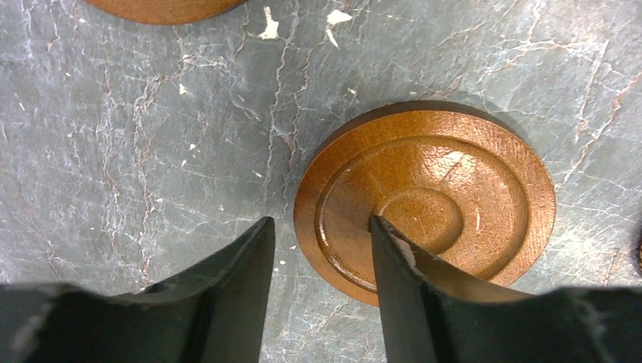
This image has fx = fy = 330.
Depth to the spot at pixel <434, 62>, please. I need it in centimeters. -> 11.7
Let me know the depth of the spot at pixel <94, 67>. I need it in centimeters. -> 13.5
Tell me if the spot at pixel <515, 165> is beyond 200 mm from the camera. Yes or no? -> No.
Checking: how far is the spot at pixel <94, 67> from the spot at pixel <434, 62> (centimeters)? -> 13.7
